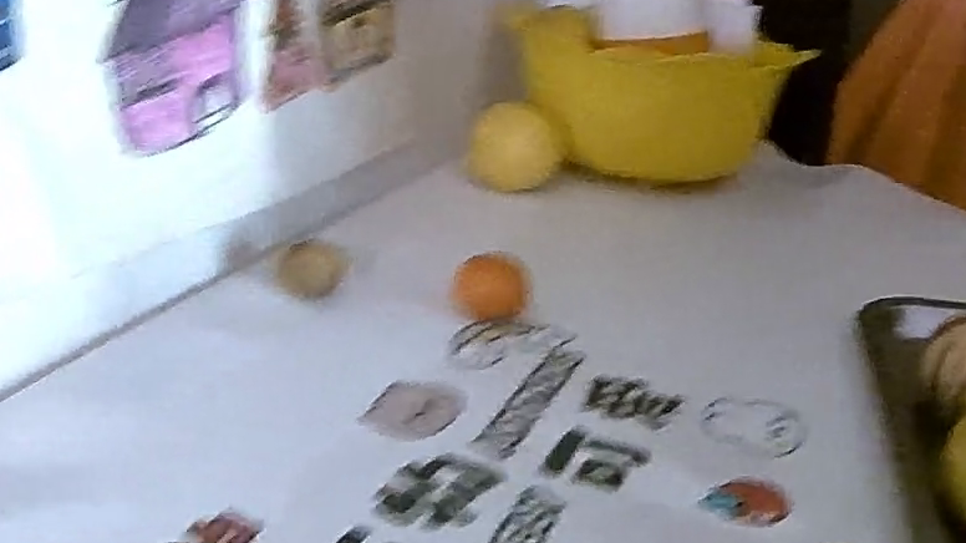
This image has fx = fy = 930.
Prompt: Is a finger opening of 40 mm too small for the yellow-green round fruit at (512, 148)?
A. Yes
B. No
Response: A

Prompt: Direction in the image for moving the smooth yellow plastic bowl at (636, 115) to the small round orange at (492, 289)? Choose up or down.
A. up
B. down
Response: B

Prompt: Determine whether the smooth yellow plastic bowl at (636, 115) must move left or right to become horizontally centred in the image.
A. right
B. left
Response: B

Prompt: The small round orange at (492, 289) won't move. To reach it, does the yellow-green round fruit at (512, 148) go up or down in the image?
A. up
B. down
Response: B

